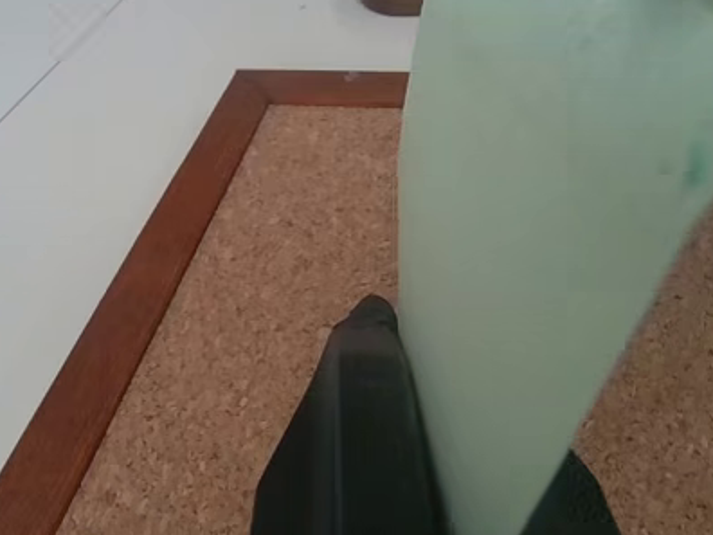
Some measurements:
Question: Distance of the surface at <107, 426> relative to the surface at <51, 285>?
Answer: approx. 0.065 m

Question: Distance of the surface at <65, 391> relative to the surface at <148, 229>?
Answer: approx. 0.054 m

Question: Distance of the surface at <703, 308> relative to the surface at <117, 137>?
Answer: approx. 0.196 m

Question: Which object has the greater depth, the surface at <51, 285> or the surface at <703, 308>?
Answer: the surface at <51, 285>

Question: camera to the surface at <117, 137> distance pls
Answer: approx. 0.253 m

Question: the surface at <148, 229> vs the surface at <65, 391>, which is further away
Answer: the surface at <148, 229>

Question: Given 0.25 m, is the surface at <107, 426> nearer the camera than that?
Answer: yes

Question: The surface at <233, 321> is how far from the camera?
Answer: approx. 0.173 m

